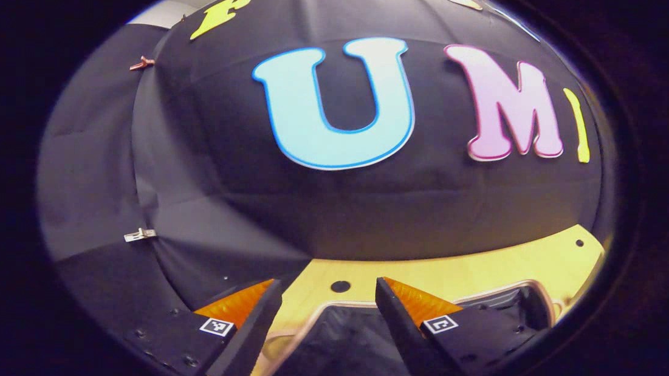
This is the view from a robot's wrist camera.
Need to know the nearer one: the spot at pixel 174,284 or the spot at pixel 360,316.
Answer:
The nearer one is the spot at pixel 360,316.
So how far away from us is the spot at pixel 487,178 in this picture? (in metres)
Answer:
0.335 m or so.
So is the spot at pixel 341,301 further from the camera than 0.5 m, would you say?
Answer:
nope
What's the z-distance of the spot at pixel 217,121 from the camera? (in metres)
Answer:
0.395 m, roughly.
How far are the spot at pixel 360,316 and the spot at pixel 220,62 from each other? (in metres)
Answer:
I'd say 0.726 m.
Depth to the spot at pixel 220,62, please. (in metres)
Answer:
It's about 0.335 m away.
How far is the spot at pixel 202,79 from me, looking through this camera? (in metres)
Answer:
I'd estimate 0.353 m.
